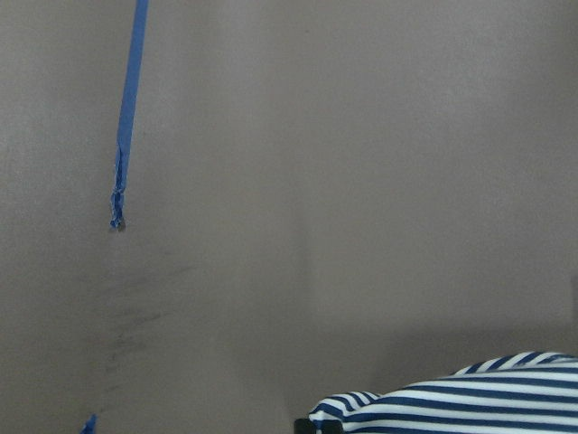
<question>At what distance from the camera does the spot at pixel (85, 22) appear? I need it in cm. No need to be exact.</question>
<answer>31 cm</answer>
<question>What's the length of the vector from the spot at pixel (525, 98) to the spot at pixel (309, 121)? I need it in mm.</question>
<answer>137 mm</answer>
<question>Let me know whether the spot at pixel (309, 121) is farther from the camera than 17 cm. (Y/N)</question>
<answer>Y</answer>
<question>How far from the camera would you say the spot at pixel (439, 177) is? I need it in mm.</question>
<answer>254 mm</answer>
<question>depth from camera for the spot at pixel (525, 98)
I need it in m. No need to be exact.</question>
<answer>0.27 m</answer>
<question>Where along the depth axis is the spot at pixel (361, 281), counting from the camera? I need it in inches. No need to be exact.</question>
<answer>9 in</answer>
